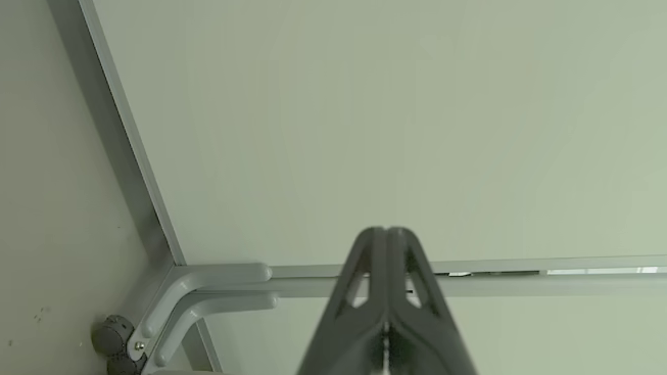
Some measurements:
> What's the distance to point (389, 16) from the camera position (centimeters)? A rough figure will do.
Estimated at 69 cm.
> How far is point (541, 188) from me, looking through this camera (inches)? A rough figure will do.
Maybe 31 in.
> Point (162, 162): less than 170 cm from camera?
Yes.
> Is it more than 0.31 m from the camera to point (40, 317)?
Yes.
